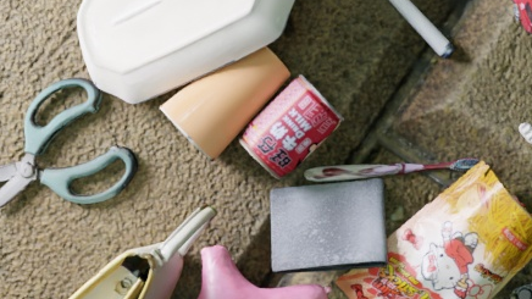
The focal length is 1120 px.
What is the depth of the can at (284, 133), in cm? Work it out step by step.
Opposite edges: (255, 160), (322, 95)
Physical size: about 9.6 cm
Apparent size = sqrt((322 - 255)^2 + (160 - 95)^2) = 93 px
Depth = focal length * physical size / apparent size = 1120 * 9.6 / 93 = 115.6 cm
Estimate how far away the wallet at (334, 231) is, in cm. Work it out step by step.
Opposite edges: (270, 225), (385, 225)
Physical size: about 11.9 cm
Apparent size = 385 - 270 = 115 px
Depth = focal length * physical size / apparent size = 1120 * 11.9 / 115 = 115.9 cm
